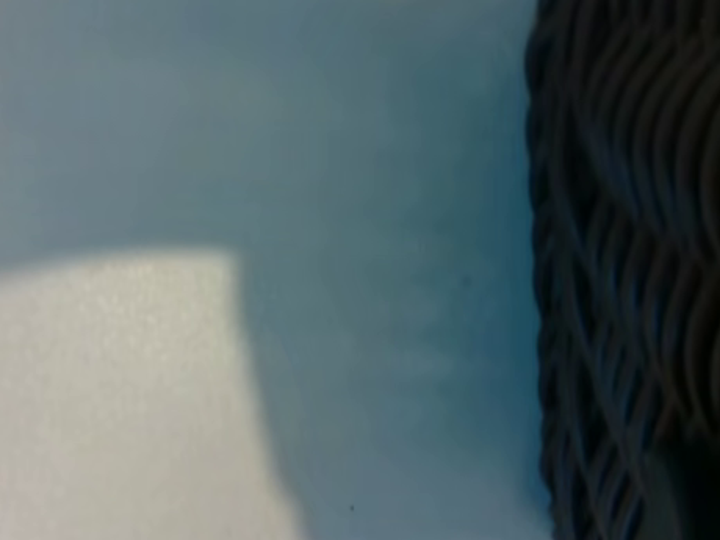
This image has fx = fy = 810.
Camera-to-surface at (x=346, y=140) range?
about 14.0 centimeters
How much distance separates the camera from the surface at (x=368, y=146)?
about 14.3 centimeters
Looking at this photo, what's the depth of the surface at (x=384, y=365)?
about 17.2 centimeters
